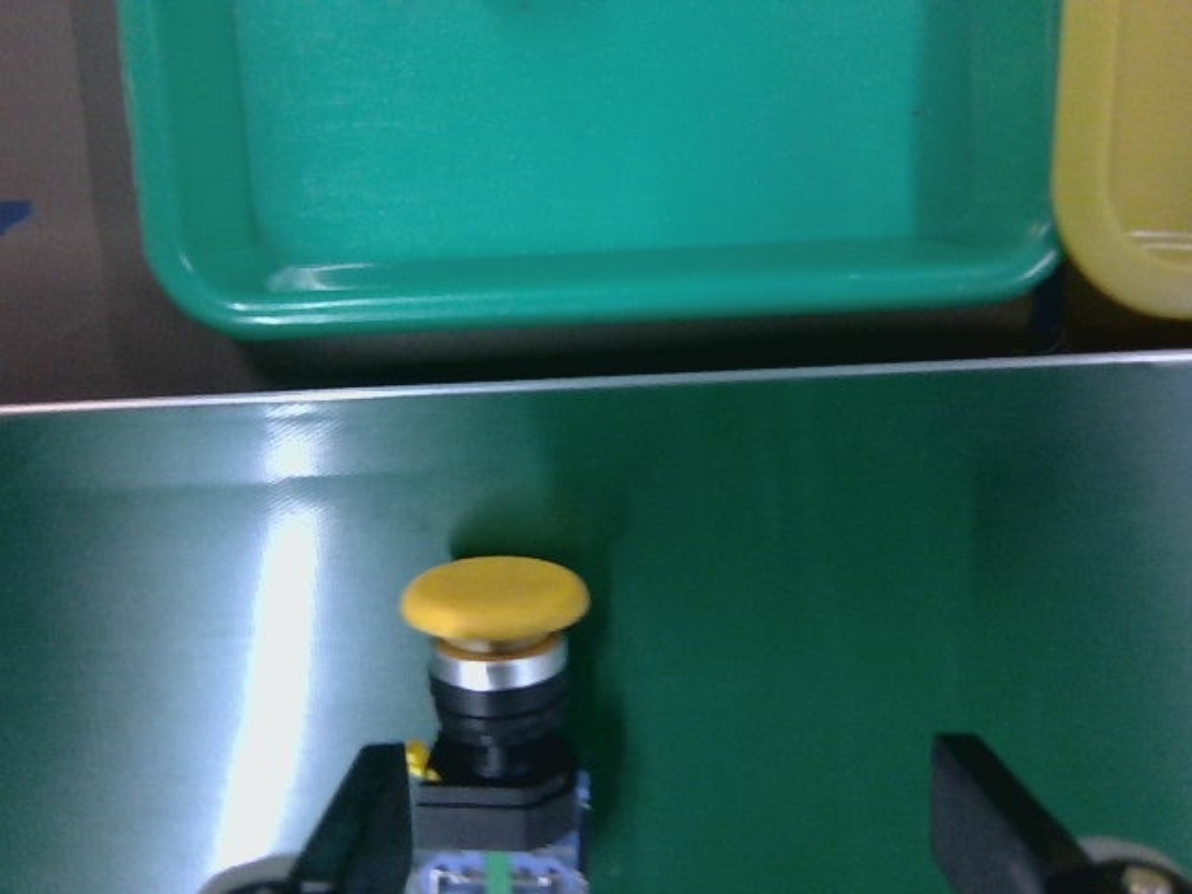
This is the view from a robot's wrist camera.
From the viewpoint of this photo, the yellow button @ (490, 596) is 0.17 m away.
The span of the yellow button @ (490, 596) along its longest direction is 0.04 m.
